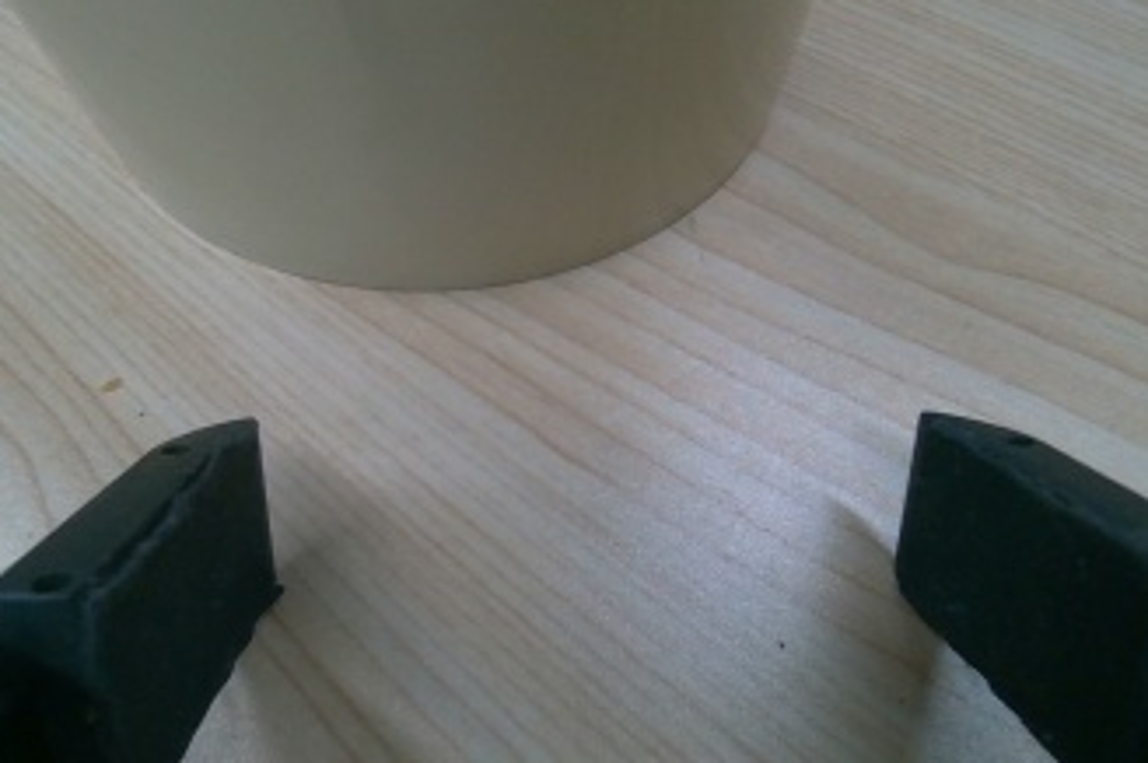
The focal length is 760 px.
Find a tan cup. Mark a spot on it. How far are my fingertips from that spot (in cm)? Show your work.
Where the fingertips would meet: at (580, 443), depth ≈ 11.2 cm
Tan cup: at (400, 131), depth ≈ 9.3 cm
Forward = object depth - fingertip depth = 9.3 - 11.2 = -1.9 cm
Right of the fingertips ≈ -2.3 cm
Down from the fingertips ≈ -3.9 cm
Total distance = sqrt(forward^2 + right^2 + down^2) = sqrt((-1.9)^2 + (-2.3)^2 + (-3.9)^2) = 4.9 cm
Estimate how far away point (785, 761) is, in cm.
8.9
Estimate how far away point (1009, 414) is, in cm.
11.1
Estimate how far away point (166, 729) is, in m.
0.064
